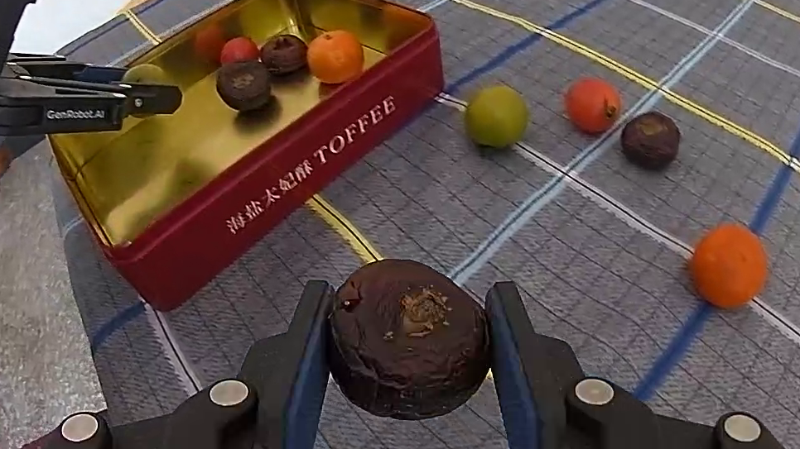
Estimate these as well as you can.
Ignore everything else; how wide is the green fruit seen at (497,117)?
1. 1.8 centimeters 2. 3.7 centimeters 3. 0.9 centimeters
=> 2.
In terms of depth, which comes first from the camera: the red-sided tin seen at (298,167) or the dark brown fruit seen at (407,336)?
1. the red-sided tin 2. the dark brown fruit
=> 2.
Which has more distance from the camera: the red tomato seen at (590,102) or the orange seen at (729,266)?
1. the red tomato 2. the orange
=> 1.
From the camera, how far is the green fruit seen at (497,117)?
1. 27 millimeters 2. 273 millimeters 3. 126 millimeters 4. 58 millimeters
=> 2.
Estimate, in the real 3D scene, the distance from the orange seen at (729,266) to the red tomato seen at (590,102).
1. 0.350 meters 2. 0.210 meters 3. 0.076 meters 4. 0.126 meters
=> 4.
